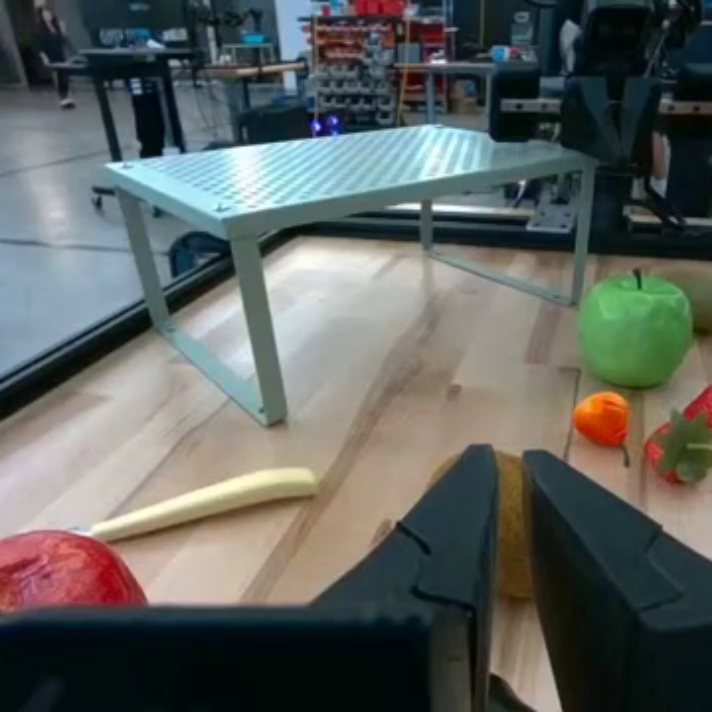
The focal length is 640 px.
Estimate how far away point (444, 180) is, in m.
0.364
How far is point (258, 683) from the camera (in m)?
0.036
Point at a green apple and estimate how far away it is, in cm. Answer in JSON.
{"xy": [635, 309], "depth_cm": 34.4}
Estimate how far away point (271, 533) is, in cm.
28.0
